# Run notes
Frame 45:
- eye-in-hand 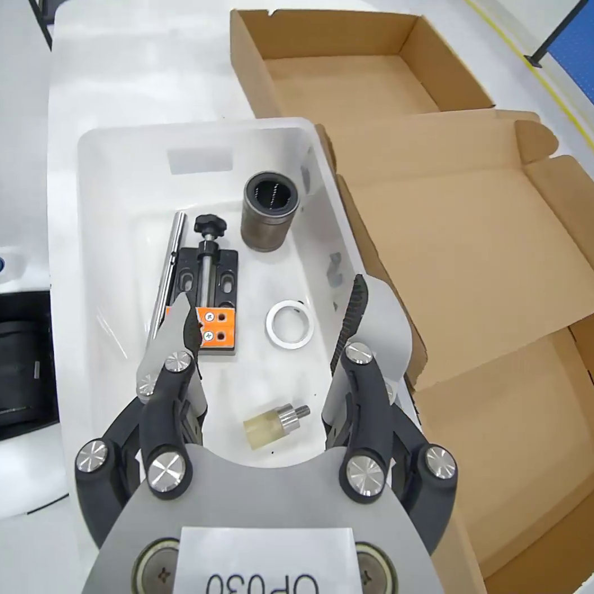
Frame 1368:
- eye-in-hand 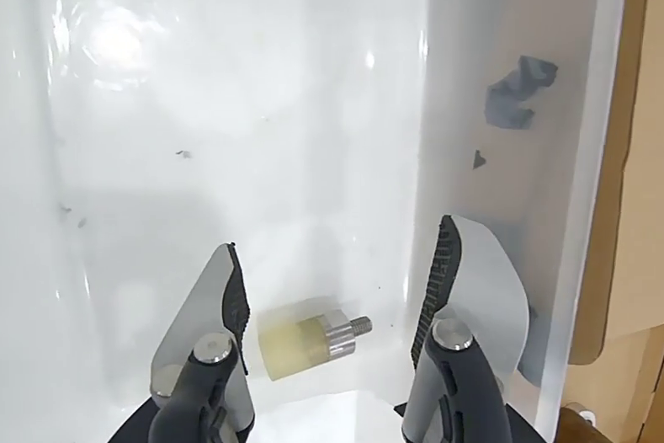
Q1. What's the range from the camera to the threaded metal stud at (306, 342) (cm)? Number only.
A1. 20.7

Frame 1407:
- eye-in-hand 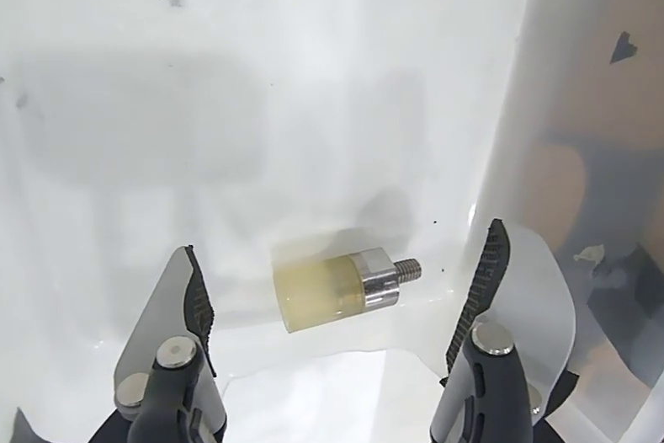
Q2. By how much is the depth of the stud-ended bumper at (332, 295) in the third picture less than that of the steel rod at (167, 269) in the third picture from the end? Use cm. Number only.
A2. 12.3

